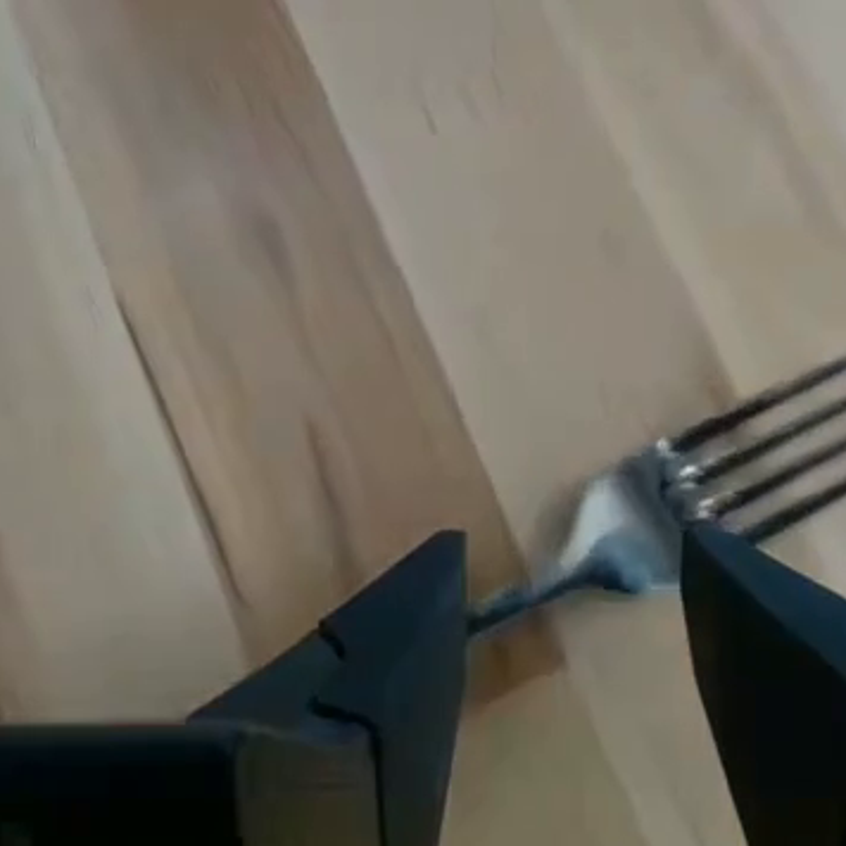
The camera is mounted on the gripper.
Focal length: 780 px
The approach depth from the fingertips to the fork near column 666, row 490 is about 0.7 inches.
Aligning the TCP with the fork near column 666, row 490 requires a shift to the right.
